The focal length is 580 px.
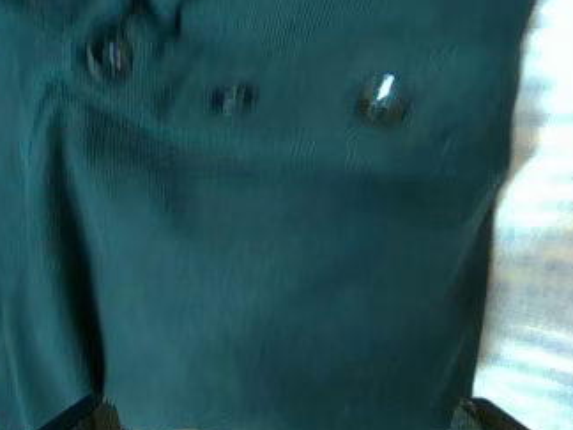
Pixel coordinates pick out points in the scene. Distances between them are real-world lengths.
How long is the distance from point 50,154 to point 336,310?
12.5 cm

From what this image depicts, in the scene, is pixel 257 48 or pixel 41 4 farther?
pixel 41 4

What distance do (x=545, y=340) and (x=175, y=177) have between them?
0.418 ft

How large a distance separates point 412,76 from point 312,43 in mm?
35

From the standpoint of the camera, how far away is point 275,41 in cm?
19.0

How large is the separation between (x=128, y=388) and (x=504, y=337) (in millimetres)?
135

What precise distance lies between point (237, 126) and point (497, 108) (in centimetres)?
8.1

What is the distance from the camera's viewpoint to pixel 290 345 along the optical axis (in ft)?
0.596

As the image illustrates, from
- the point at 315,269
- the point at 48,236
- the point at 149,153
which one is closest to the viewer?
the point at 315,269

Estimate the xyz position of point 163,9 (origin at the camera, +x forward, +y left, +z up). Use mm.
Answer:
(206, 44, 74)

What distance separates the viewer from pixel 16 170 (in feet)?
0.822

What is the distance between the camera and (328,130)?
0.179m

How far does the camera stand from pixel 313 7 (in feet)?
0.603

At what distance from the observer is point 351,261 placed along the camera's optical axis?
0.573ft

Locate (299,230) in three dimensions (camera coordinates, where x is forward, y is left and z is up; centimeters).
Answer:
(17.9, -0.4, -0.5)

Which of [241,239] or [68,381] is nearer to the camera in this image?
[241,239]

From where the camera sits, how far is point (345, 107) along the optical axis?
179 millimetres

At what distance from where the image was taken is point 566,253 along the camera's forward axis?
16.4 centimetres

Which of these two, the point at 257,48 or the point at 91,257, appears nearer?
the point at 257,48

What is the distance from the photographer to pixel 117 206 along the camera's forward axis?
20.2cm

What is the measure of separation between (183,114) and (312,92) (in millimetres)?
46

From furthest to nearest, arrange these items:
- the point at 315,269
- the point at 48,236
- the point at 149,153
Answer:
the point at 48,236 > the point at 149,153 > the point at 315,269

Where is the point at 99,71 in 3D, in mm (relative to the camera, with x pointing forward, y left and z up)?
(209, 68, 52)
